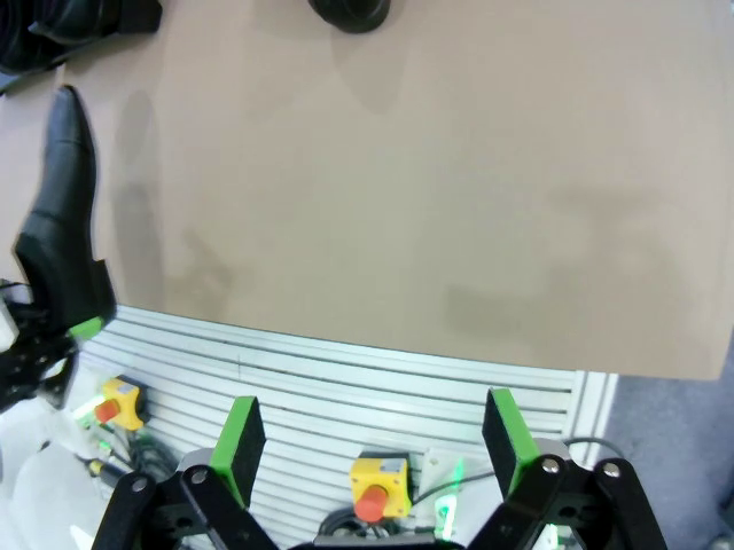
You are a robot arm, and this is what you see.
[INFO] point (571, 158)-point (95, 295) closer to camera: point (571, 158)
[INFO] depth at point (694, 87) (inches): 10
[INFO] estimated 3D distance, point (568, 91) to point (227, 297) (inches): 16
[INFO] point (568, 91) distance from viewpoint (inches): 12
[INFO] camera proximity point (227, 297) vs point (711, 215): point (711, 215)
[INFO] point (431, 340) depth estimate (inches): 15
